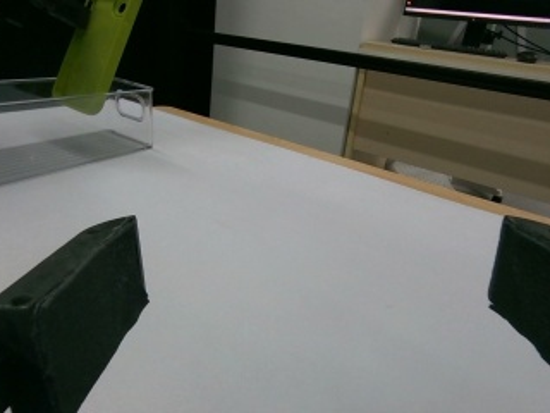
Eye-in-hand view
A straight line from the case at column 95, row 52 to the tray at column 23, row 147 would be 5.0 inches long.
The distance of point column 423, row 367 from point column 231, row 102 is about 70.1 inches.
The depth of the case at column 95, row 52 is 15.8 inches.
